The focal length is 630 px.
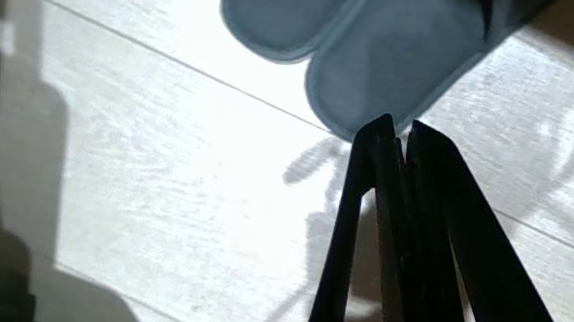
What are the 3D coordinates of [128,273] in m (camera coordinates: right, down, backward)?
(-0.125, 0.089, -0.517)

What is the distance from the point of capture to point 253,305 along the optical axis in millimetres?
497

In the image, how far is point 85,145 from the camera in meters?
0.501

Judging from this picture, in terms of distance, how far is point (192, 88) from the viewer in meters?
0.471

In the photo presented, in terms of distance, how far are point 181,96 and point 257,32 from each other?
84 millimetres

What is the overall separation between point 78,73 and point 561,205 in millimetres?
368

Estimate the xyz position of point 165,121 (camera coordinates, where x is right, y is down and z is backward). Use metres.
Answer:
(-0.089, -0.030, -0.482)

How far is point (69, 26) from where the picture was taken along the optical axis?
1.586ft

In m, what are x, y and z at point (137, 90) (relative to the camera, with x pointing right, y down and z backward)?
(-0.110, -0.053, -0.481)

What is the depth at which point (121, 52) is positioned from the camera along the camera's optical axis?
1.568 ft

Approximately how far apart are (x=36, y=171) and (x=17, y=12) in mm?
122

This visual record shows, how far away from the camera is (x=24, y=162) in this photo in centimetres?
51.7

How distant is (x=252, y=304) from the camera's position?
1.633ft

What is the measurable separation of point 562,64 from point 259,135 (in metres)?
0.219

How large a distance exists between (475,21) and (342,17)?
87mm

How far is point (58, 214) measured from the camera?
52.0 centimetres

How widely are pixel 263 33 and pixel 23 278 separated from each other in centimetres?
29.4

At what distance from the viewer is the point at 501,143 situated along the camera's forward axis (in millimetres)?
426
